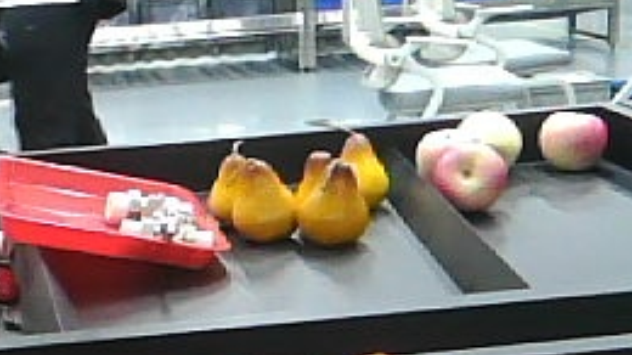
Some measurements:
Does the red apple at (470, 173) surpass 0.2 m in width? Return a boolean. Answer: false
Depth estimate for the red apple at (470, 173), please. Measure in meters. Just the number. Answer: 1.34
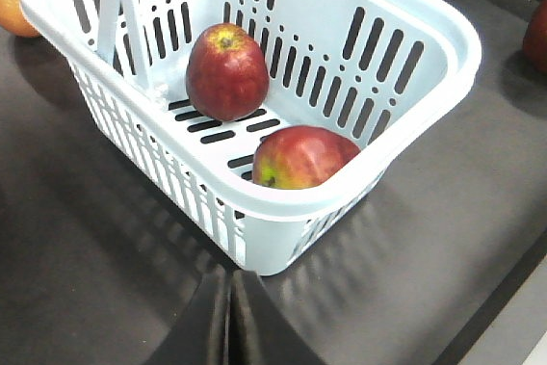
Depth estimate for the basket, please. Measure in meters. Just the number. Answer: 0.36
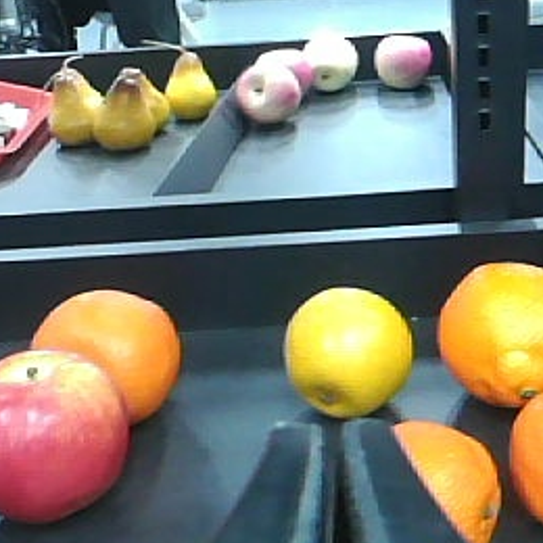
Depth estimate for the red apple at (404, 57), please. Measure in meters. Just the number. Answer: 1.43
